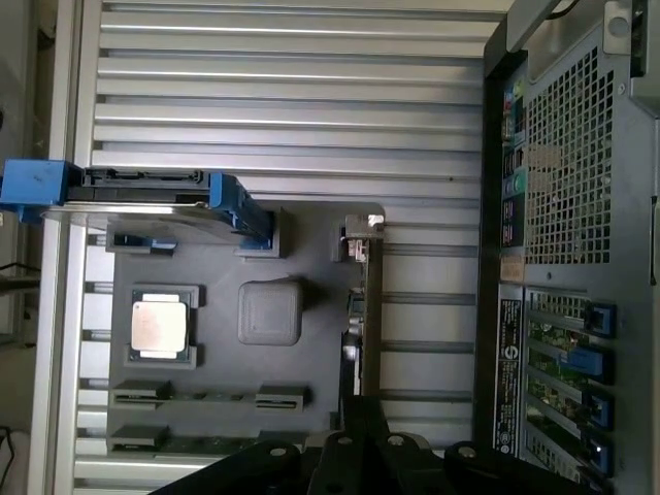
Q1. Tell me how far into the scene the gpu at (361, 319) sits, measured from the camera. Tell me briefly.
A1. Along the camera's viewing axis, the gpu at (361, 319) is 25.5 cm out.

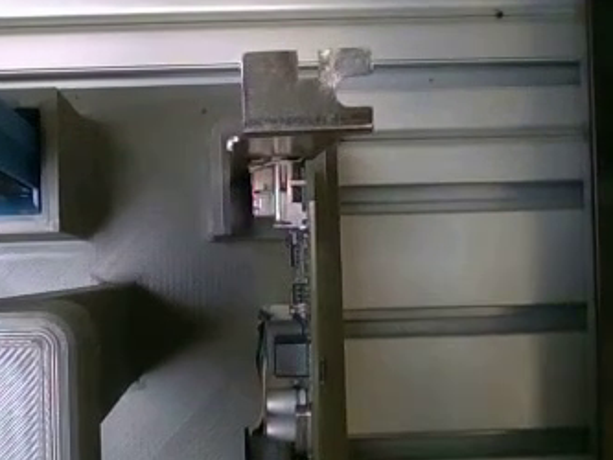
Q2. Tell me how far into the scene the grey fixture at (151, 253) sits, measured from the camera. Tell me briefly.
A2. Along the camera's viewing axis, the grey fixture at (151, 253) is 22.1 cm out.

